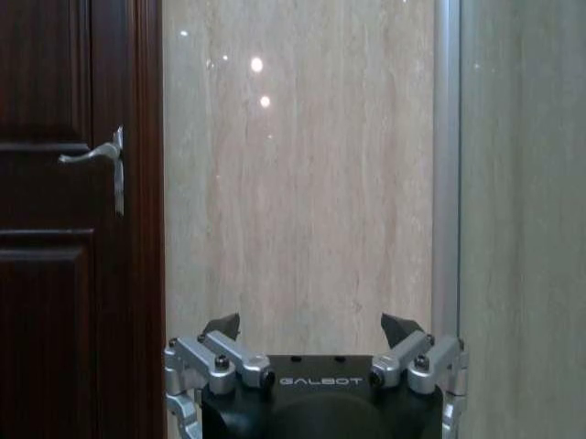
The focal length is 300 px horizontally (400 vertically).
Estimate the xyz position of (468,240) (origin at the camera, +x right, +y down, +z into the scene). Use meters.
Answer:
(0.307, 0.022, 0.526)

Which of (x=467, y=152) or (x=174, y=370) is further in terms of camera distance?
(x=467, y=152)

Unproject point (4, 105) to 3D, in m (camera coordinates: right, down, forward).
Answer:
(-0.599, -0.182, 0.603)

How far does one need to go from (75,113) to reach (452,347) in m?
0.740

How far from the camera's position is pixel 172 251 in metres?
0.532

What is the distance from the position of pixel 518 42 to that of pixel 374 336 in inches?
18.74

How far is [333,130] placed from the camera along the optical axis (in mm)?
540

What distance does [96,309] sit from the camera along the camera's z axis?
2.037ft

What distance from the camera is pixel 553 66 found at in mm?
545

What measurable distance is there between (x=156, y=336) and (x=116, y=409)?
240 mm

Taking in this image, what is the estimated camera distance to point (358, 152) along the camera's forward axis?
0.543 m

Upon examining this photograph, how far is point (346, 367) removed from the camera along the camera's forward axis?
0.136 meters

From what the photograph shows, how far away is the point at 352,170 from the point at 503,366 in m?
0.404

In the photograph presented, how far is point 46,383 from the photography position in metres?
0.623

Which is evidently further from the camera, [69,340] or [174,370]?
[69,340]

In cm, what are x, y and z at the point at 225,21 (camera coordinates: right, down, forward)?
(-12.6, -27.2, 52.8)

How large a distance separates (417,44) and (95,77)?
0.644 m

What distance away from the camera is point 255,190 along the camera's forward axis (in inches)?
21.12

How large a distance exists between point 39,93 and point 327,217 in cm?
62.0

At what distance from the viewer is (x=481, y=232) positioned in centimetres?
54.4
